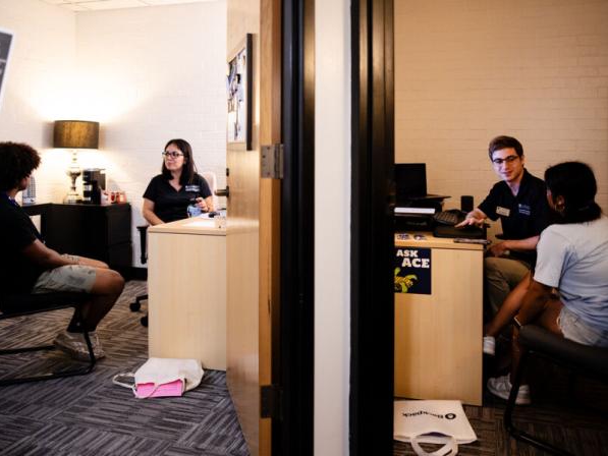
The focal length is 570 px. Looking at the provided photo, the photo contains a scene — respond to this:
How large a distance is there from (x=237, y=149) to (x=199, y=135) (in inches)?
118

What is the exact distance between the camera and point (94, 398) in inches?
106

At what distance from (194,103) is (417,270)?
3210mm

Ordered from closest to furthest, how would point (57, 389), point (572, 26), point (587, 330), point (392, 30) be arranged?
1. point (392, 30)
2. point (587, 330)
3. point (57, 389)
4. point (572, 26)

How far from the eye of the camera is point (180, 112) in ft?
17.0

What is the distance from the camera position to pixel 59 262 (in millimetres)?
2997

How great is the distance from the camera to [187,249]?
9.82 feet

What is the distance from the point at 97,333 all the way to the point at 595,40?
3936 millimetres

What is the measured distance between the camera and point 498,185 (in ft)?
10.9

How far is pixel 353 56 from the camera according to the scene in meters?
1.70

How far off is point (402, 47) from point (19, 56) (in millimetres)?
3135

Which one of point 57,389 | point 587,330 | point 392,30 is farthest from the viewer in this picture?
point 57,389

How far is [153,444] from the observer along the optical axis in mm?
2257

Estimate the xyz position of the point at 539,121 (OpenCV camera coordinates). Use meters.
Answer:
(1.71, -0.78, 4.17)

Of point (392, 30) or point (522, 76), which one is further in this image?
point (522, 76)

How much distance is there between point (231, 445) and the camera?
7.41 feet

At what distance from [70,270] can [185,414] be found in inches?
41.5

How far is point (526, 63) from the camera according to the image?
13.6 ft

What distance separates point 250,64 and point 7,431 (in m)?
1.77

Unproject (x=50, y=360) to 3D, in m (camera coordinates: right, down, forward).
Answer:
(-1.40, 0.73, 3.16)

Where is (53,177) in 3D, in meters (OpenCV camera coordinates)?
(-2.28, -0.46, 5.21)

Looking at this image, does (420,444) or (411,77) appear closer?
(420,444)

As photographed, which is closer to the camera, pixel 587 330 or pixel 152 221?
pixel 587 330
